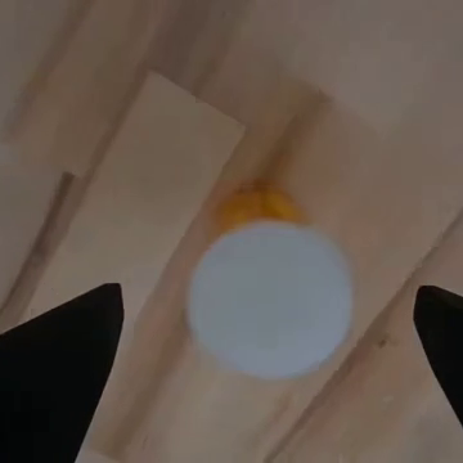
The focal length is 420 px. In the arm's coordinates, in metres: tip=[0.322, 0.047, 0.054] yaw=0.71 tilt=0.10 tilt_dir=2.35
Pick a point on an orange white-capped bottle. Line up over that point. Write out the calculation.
Orange white-capped bottle: pixel (268, 295)
Going straight down, the gripper lands at: (277, 305)
Error right in the image ~ -0.002 m
Error up in the image ~ 0.003 m
Image right, in the arm's axes = (cos(yaw), sin(yaw)) = (cos(0.71), sin(0.71)) = (0.758, 0.652)
Image up, in the arm's axes = (-sin(yaw), cos(yaw)) = (-0.652, 0.758)
Move = error right * image right + error up * image up = -0.002 * (0.758, 0.652) + 0.003 * (-0.652, 0.758) = (-0.003, 0.001) m
Target = tip + move = (0.322, 0.047) + (-0.003, 0.001) = (0.319, 0.048) m
Length of the move = sqrt((-0.003)**2 + 0.001**2) = 0.003 m
Lined up before the move (within 0.02 m)? 0.003 < 0.02, so yes
